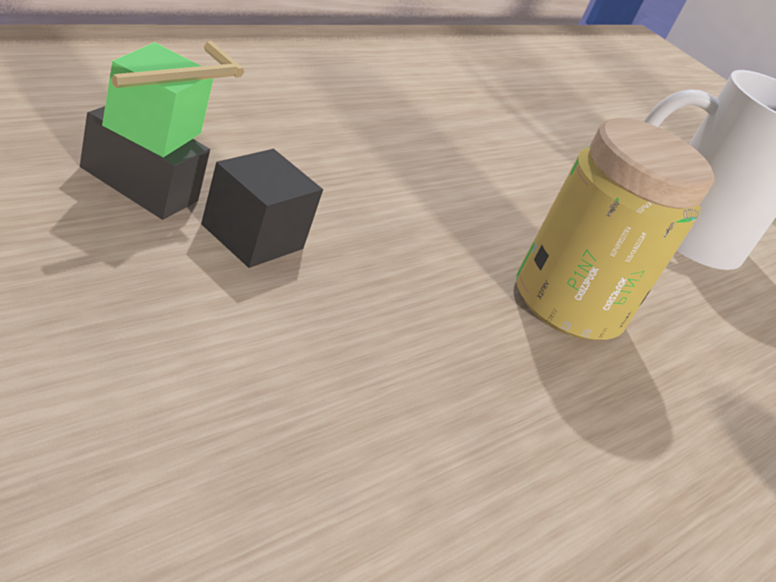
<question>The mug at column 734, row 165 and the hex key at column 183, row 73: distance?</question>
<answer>34.5 cm</answer>
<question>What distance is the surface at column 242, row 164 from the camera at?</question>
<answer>43.3 cm</answer>
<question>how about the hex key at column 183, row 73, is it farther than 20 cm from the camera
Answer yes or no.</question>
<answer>yes</answer>
